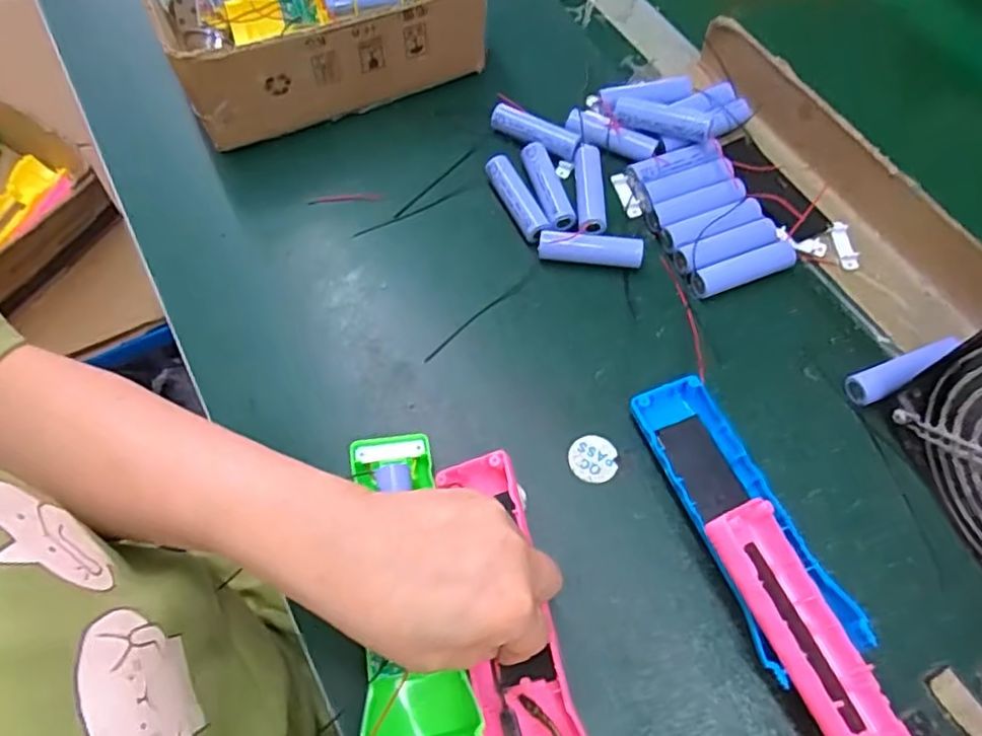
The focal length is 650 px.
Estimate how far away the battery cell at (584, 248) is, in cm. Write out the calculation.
Edges: (538, 244), (644, 254)
Real span ≈ 6.8 cm
Span in the image = √((644 − 538)² + (254 − 244)²) = 106 px
Distance = focal length × real span / span in the image = 650 × 6.8 / 106 = 41.7 cm
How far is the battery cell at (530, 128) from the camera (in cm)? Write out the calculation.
Edges: (491, 113), (576, 149)
Real span ≈ 6.4 cm
Span in the image = √((576 − 491)² + (149 − 113)²) = 92 px
Distance = focal length × real span / span in the image = 650 × 6.4 / 92 = 45.2 cm
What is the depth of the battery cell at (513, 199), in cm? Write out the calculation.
Edges: (490, 158), (539, 235)
Real span ≈ 6.1 cm
Span in the image = √((539 − 490)² + (235 − 158)²) = 91 px
Distance = focal length × real span / span in the image = 650 × 6.1 / 91 = 43.6 cm
